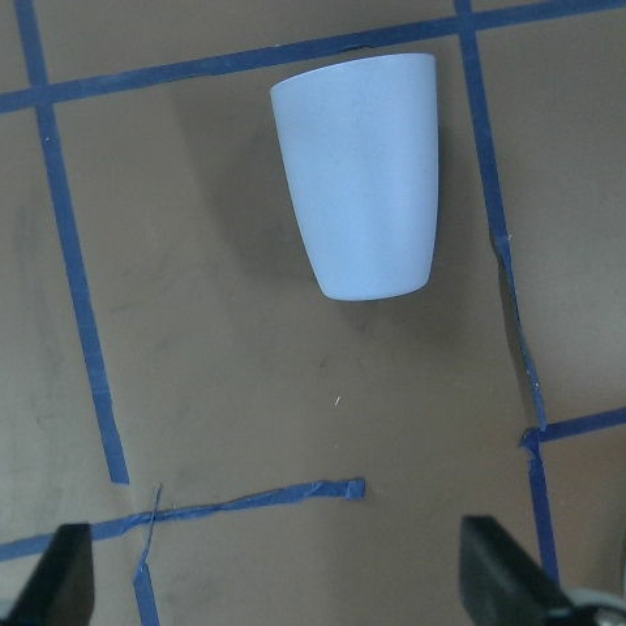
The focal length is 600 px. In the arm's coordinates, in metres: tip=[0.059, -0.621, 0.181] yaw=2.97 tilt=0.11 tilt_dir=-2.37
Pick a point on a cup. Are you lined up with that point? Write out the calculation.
Cup: pixel (356, 120)
Where the gripper would land: (230, 414)
Error right in the image ≈ 0.055 m
Error up in the image ≈ 0.145 m
Image right, in the arm's axes = (cos(yaw), sin(yaw)) = (cos(2.97), sin(2.97)) = (-0.985, 0.171)
Image up, in the arm's axes = (-sin(yaw), cos(yaw)) = (-0.171, -0.985)
Move = error right × image right + error up × image up = 0.055 × (-0.985, 0.171) + 0.145 × (-0.171, -0.985) = (-0.079, -0.133) m
New position = tip + move = (0.059, -0.621) + (-0.079, -0.133) = (-0.020, -0.754) m
Length of the move = √((-0.079)² + (-0.133)²) = 0.155 m
Lined up (within 0.02 m)? 0.155 ≥ 0.02, so no
